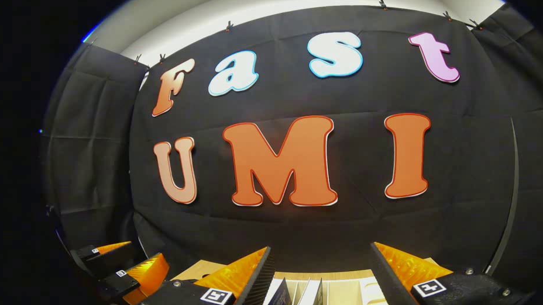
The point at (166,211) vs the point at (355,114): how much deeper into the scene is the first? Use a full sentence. The depth gap between the point at (355,114) and the farther point at (166,211) is 252 mm.
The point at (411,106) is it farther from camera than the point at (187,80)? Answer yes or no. No
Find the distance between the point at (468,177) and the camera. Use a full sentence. The camera is separated from the point at (468,177) by 366 mm.
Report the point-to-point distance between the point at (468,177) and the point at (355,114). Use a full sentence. The distance from the point at (468,177) to the point at (355,114) is 508 mm.
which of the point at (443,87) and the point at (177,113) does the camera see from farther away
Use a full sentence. When the point at (443,87) and the point at (177,113) are compared by camera distance, the farther is the point at (177,113).
